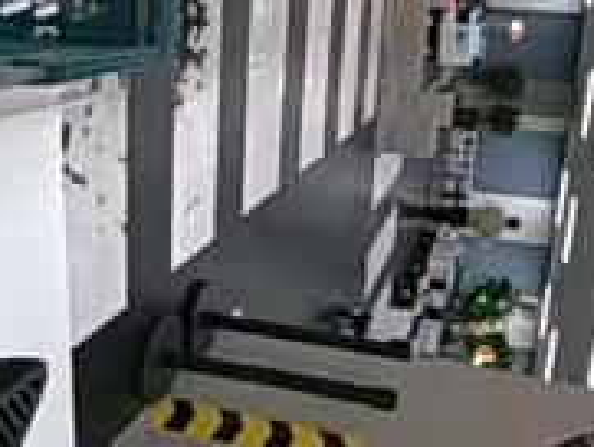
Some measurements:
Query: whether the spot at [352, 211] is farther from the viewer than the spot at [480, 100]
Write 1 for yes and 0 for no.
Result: 0
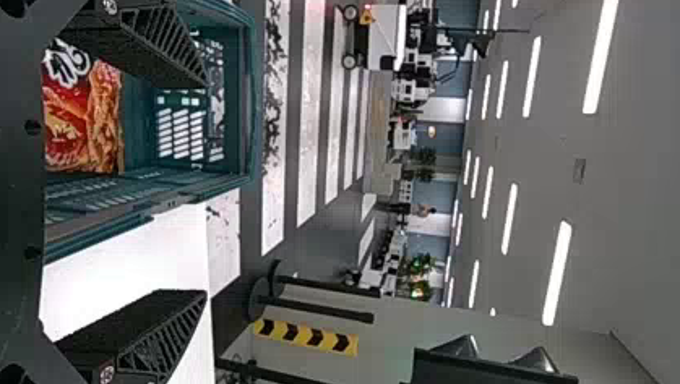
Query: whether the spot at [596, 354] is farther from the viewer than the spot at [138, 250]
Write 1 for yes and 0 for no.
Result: 1
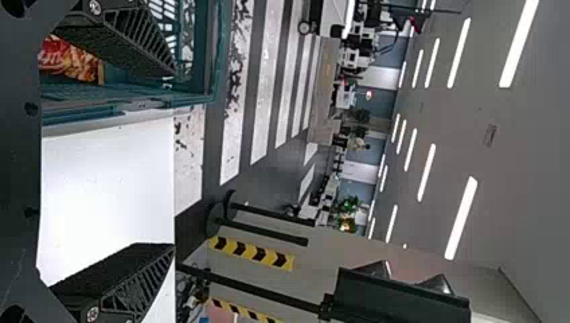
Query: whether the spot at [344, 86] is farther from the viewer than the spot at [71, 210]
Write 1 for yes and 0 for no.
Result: 1
